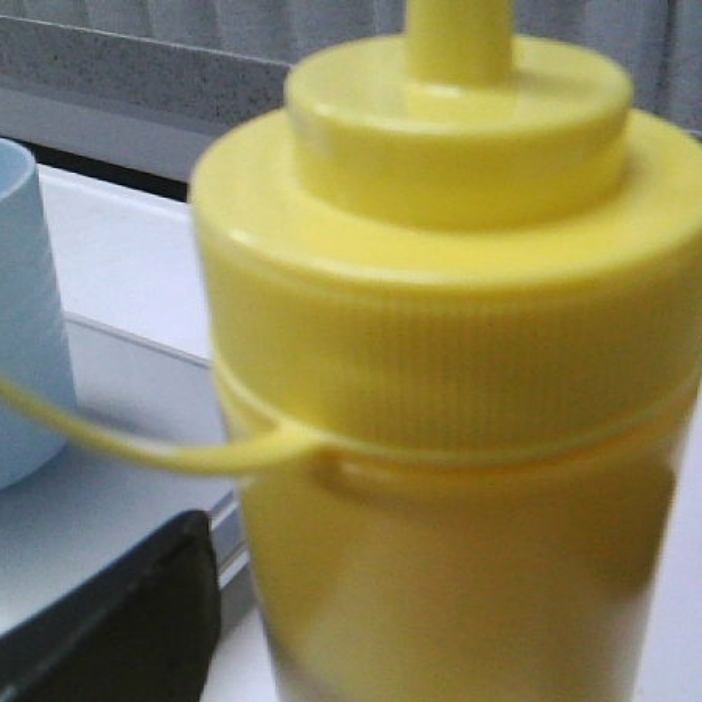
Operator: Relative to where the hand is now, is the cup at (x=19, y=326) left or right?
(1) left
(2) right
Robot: 1
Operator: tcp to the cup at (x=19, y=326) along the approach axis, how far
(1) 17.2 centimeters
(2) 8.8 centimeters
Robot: 2
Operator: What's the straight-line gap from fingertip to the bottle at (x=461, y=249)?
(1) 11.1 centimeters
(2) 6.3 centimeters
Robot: 2
